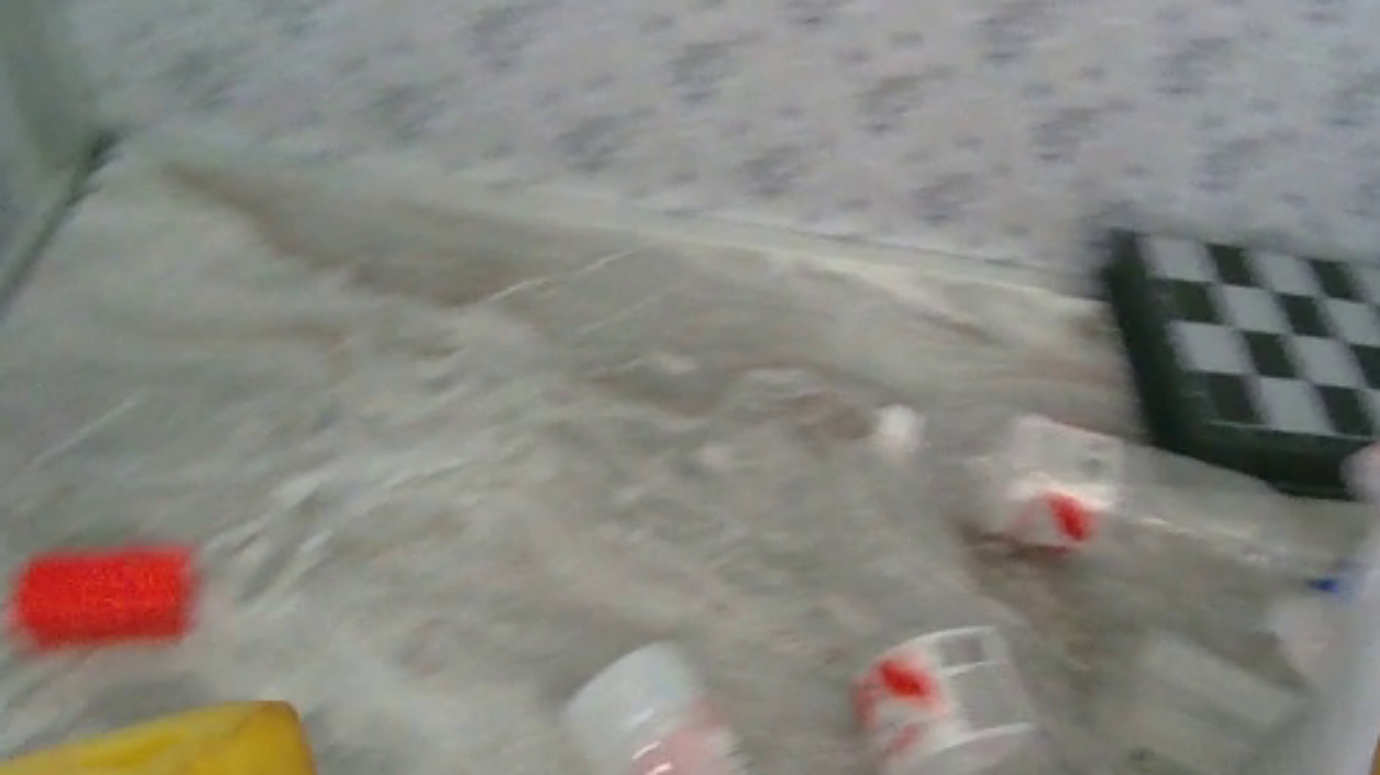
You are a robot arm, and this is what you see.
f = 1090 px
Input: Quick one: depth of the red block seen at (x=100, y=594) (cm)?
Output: around 43.6 centimetres
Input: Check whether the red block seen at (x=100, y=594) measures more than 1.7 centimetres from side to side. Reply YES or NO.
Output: YES
